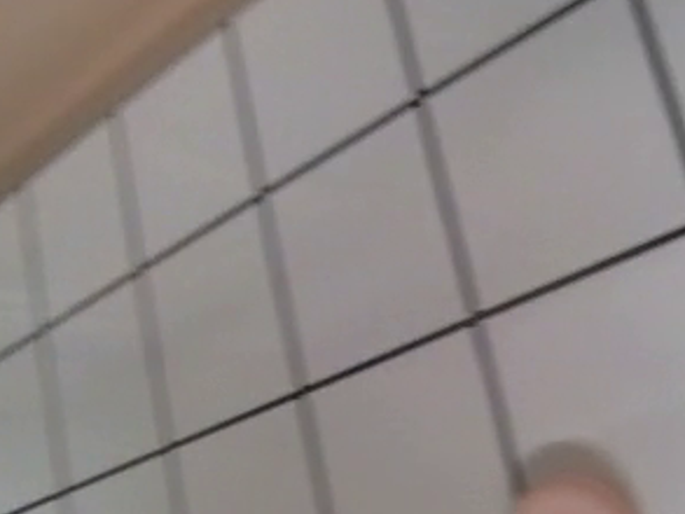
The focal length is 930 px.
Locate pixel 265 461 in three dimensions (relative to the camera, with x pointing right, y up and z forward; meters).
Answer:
(-0.036, -0.097, 0.434)

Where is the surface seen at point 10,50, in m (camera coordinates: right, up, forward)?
(-0.184, 0.114, 0.546)

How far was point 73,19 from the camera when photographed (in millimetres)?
531

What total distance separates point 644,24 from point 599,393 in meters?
0.13

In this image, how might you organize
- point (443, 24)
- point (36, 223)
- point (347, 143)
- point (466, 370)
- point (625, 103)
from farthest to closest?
point (36, 223), point (347, 143), point (443, 24), point (466, 370), point (625, 103)

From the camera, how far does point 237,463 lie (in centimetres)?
44.6

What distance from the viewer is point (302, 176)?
0.44 meters

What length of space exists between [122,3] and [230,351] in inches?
8.00

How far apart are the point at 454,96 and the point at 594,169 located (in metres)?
0.07

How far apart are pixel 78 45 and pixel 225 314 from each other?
194 millimetres

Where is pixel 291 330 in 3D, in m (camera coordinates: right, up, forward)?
(-0.023, -0.035, 0.434)

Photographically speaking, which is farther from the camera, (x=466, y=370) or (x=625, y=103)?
(x=466, y=370)

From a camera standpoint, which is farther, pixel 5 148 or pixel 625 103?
pixel 5 148

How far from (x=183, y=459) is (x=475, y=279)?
0.20m

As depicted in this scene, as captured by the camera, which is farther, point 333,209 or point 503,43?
point 333,209

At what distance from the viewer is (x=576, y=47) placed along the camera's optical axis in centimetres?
35.2

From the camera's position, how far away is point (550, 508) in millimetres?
311

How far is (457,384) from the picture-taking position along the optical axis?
367 millimetres

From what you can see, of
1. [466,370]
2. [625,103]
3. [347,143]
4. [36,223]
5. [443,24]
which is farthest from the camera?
[36,223]

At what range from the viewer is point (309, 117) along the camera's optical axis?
44.3 cm

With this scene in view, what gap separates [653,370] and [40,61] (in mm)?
404

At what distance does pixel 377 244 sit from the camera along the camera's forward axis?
40.5 cm

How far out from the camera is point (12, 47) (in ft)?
1.79
